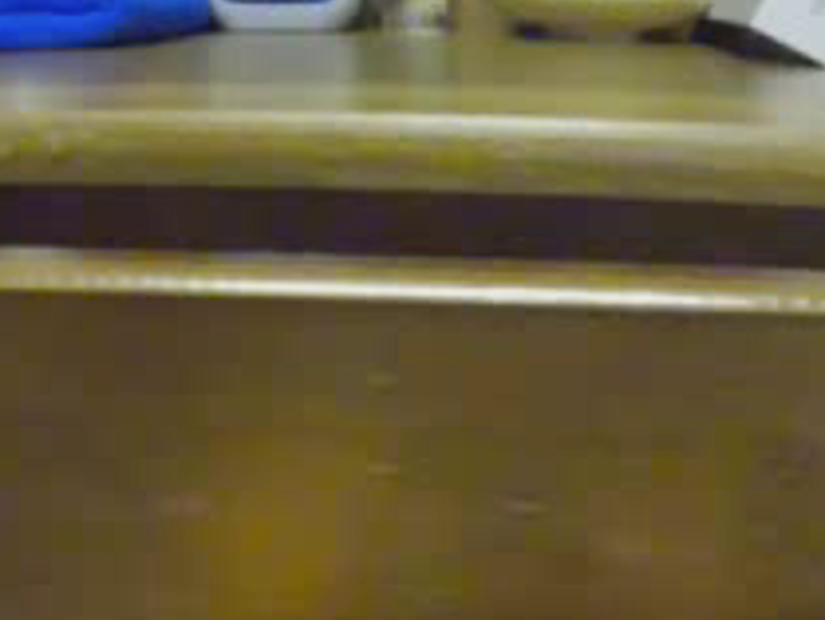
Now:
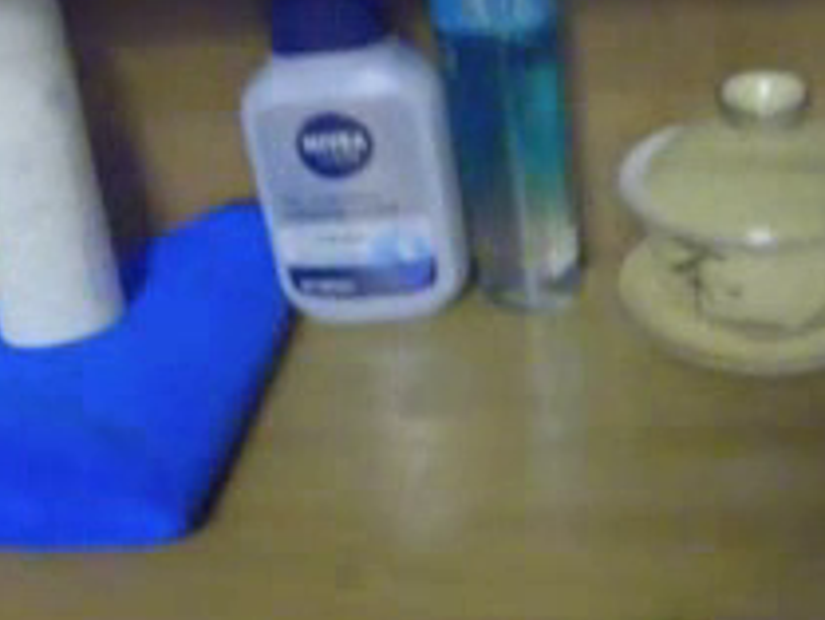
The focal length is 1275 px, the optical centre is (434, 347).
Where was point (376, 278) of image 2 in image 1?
out of view
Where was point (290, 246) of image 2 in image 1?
out of view
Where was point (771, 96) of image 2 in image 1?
out of view
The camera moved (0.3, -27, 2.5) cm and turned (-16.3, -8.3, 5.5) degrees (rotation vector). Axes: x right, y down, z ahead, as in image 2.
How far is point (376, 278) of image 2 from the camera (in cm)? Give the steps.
Match in image 1: out of view, so can't triangulate
Estimated depth: about 40.2 cm
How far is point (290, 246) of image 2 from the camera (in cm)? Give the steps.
Match in image 1: out of view, so can't triangulate
Estimated depth: about 39.9 cm
